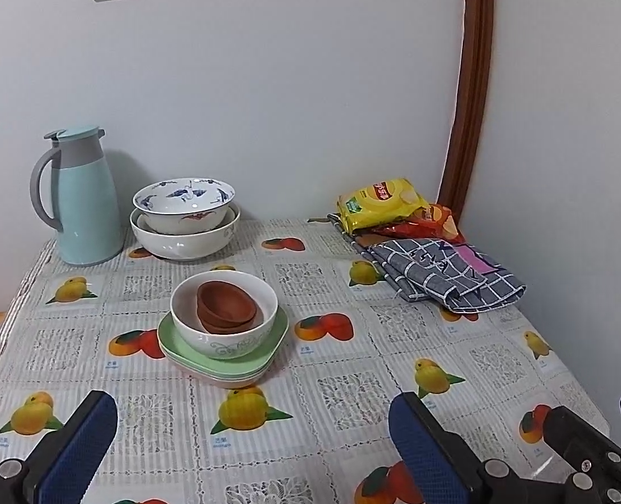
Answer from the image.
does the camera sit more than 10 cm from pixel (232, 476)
Yes
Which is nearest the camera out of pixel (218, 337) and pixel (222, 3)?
Pixel (218, 337)
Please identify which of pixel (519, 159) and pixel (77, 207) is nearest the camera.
Pixel (77, 207)
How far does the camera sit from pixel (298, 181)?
76.2 cm
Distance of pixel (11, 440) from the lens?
22.4 cm
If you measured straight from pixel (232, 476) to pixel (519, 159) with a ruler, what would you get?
81.9 cm
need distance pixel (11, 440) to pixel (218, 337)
26.3 cm
